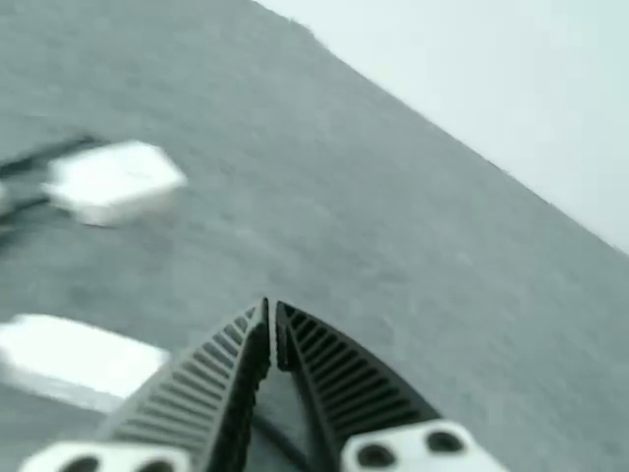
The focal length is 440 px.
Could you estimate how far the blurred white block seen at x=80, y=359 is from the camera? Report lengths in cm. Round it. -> Depth: 15 cm.
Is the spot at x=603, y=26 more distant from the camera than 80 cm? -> No
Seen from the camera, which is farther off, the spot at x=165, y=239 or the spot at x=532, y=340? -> The more distant is the spot at x=532, y=340.
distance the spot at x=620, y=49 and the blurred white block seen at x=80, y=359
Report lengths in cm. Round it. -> Close to 43 cm.
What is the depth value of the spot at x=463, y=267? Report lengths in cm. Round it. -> It's 32 cm away.
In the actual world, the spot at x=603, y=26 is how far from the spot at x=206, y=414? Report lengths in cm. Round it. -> My estimate is 41 cm.
